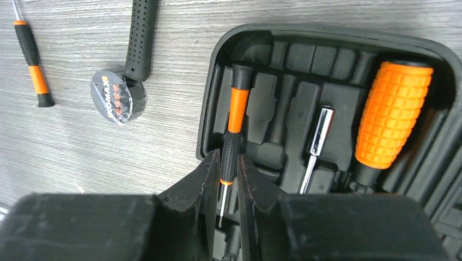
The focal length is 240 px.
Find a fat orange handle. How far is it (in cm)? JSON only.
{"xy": [401, 82], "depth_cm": 12.2}
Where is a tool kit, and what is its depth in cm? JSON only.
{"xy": [332, 99], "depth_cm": 15.4}
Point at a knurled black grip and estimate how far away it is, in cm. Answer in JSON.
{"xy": [137, 70], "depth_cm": 20.7}
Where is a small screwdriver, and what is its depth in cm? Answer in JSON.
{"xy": [29, 49], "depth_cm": 25.8}
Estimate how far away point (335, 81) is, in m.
0.154
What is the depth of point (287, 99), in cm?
16.1
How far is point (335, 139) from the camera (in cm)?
16.3
